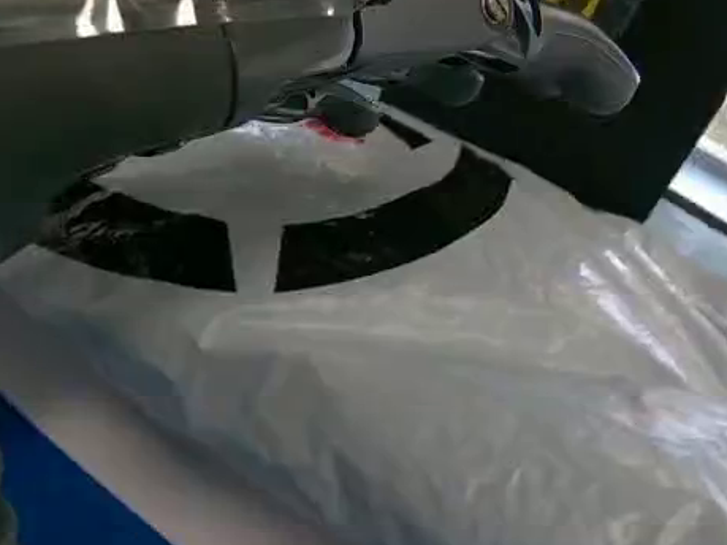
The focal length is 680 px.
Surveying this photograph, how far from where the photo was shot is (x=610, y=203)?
299mm

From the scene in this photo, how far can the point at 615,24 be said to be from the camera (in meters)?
0.277

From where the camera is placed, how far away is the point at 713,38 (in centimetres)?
25.7

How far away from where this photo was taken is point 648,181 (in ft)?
0.940

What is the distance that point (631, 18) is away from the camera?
272 mm

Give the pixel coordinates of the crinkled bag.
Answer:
[544,398]
